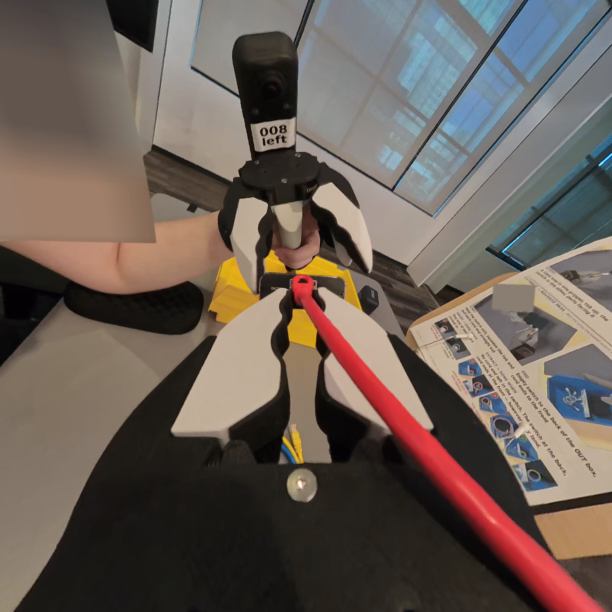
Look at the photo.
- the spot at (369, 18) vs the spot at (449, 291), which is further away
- the spot at (449, 291)
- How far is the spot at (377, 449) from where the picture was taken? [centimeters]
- 5.9 centimeters
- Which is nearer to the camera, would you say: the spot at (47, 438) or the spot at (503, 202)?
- the spot at (47, 438)
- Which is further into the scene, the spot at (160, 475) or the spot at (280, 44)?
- the spot at (280, 44)
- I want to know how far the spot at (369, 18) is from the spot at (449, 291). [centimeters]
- 336.1 centimeters
